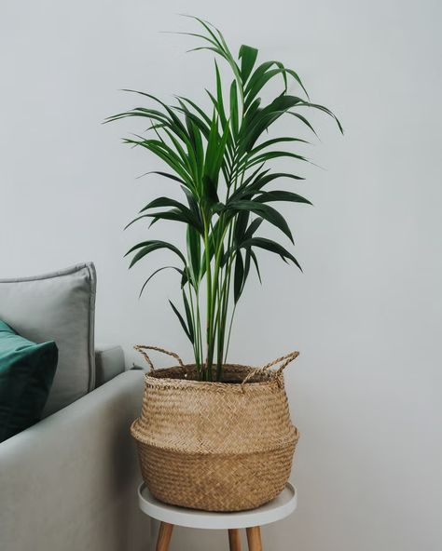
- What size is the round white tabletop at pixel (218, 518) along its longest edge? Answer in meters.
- Judging from the image, the round white tabletop at pixel (218, 518) is about 0.32 m long.
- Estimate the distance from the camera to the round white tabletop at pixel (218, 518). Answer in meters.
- The round white tabletop at pixel (218, 518) sits 1.98 m from the camera.
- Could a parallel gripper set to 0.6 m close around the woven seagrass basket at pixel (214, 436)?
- yes
